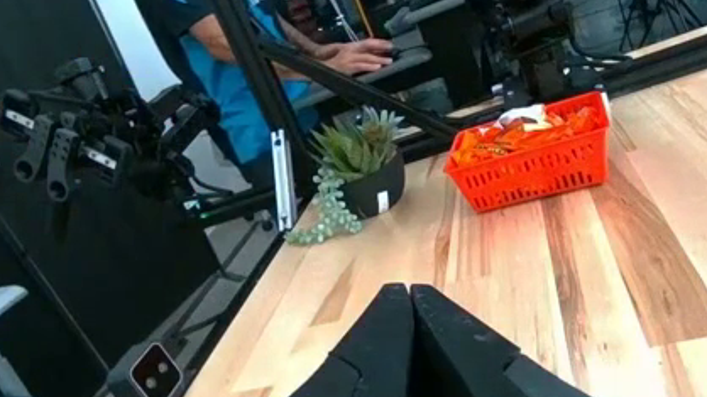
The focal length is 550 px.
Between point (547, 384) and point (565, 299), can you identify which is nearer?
point (547, 384)

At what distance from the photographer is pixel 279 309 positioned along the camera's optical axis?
538 mm

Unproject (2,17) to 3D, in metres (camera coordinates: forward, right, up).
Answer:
(2.165, -1.370, 0.705)

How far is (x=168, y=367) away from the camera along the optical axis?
459 mm

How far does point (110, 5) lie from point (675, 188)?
283.8cm

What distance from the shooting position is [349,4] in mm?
3444

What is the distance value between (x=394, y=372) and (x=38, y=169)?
787mm

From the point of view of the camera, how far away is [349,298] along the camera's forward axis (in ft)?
1.652

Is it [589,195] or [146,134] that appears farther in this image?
[146,134]

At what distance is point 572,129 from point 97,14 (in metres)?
2.593

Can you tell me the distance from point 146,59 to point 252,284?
257.4cm

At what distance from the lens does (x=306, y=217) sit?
2.406 ft

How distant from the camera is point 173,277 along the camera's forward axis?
277.1cm

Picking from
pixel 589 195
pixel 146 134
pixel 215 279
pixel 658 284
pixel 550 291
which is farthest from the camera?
pixel 215 279

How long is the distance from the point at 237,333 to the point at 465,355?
0.487 meters

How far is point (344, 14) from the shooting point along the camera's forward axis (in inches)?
136.55

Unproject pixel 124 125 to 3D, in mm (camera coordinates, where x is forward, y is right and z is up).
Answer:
(795, -329, 104)

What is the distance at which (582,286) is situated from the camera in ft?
1.254

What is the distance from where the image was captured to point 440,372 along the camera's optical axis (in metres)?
0.078

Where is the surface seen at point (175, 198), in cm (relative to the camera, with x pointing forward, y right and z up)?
(91.2, -29.5, 0.0)

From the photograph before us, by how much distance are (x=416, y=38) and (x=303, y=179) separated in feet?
1.871

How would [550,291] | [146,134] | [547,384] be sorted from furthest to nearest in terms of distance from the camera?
[146,134] → [550,291] → [547,384]

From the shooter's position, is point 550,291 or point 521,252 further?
point 521,252
